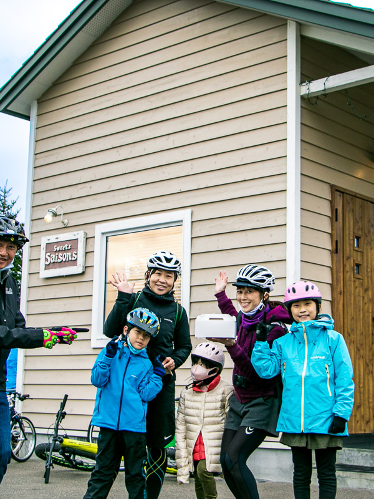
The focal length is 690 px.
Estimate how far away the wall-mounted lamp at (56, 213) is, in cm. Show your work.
Edges: (44, 220), (68, 220)
Physical span ≈ 31.8 cm
Span in pixels = 68 - 44 = 24 px
Depth = focal length × physical span / span in pixels = 690 × 31.8 / 24 = 914.2 cm
